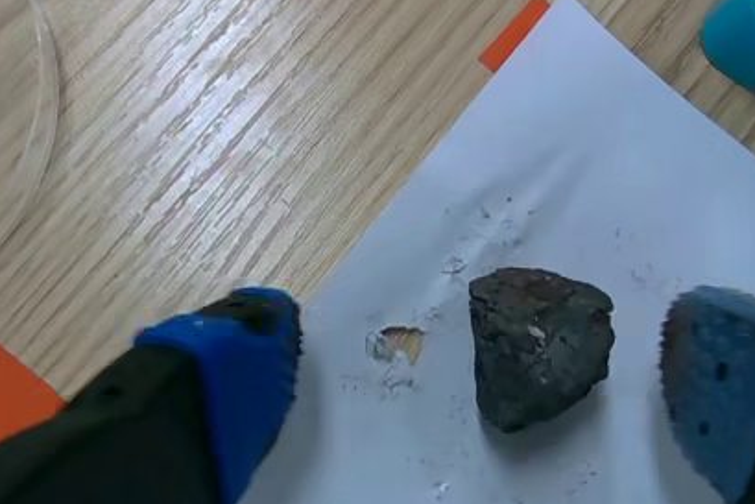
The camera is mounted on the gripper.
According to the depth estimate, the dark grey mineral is 11 cm from the camera.
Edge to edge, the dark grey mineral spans 2 cm.
